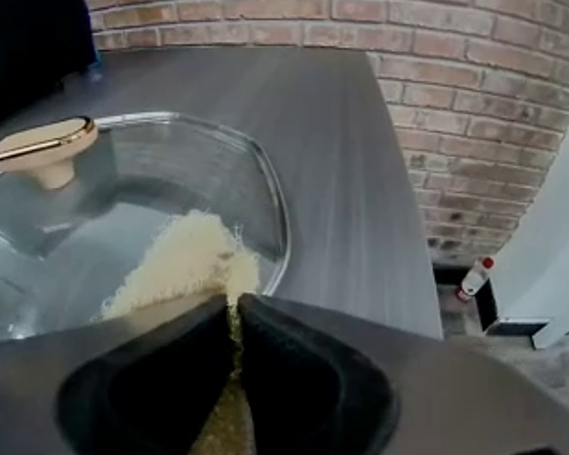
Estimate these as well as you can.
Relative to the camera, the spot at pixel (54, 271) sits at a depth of 5.5 inches.
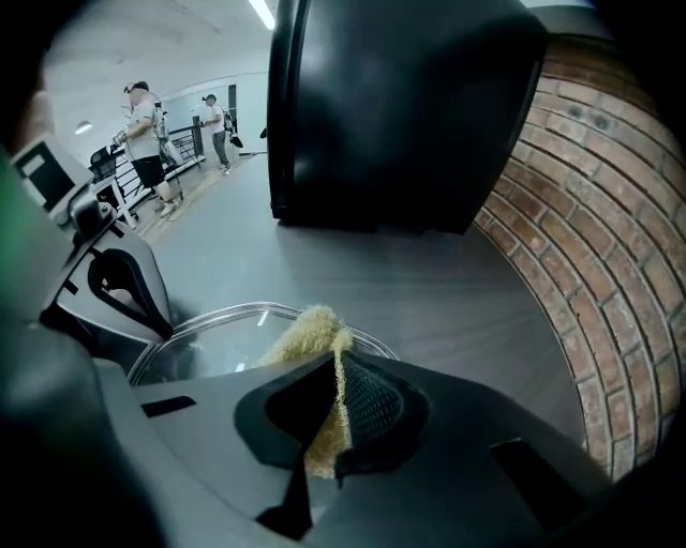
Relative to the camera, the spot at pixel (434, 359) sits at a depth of 5.7 inches.
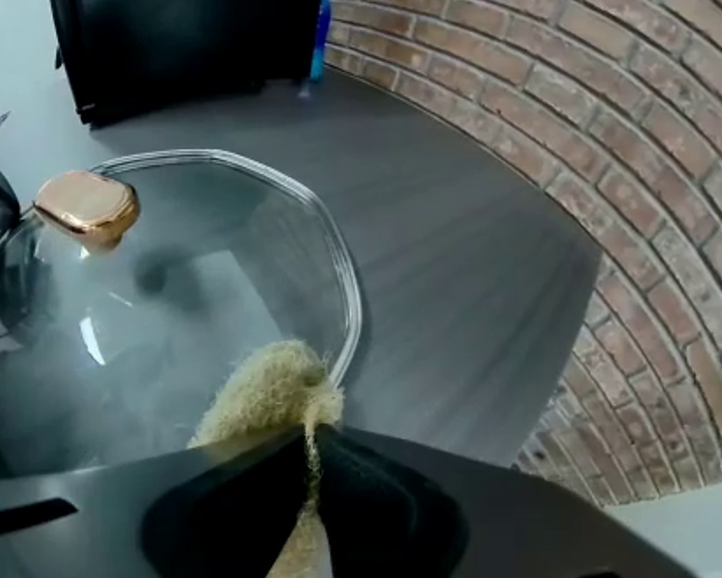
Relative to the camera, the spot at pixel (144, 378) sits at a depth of 4.2 inches.
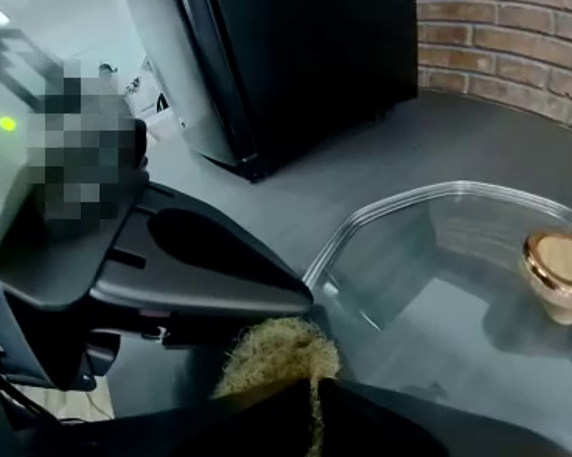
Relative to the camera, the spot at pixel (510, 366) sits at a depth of 3.2 inches.
